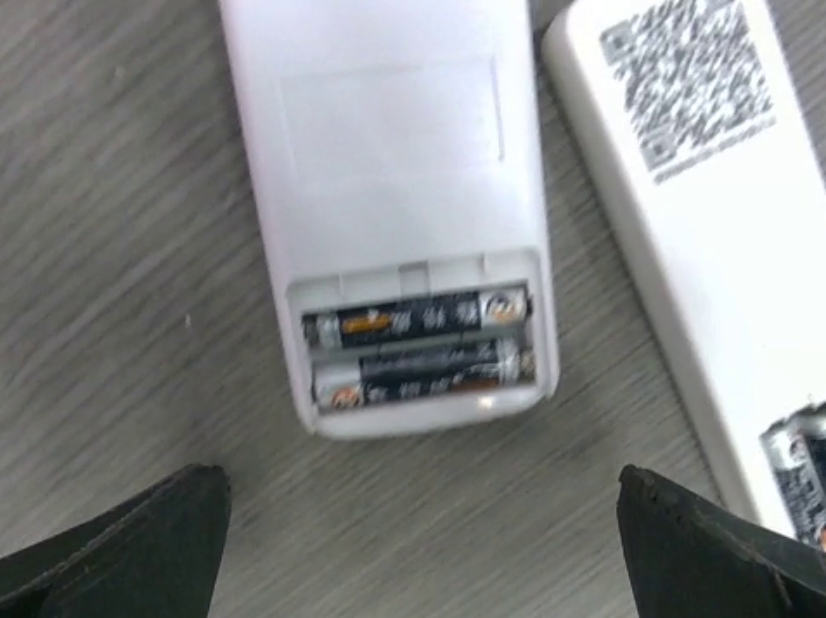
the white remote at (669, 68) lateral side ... Right
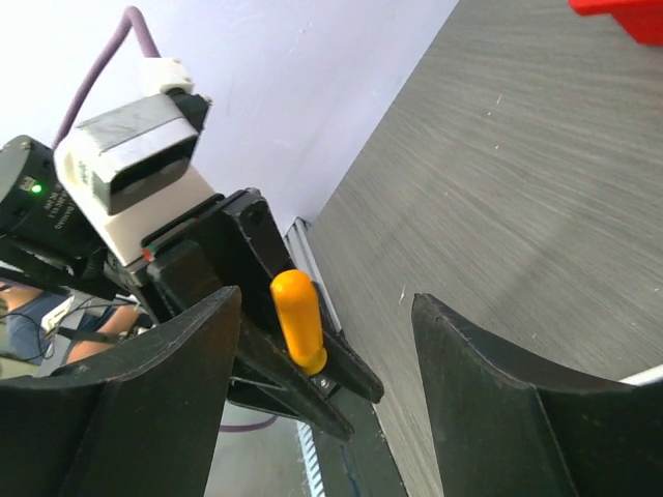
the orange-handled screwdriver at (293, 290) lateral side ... Left
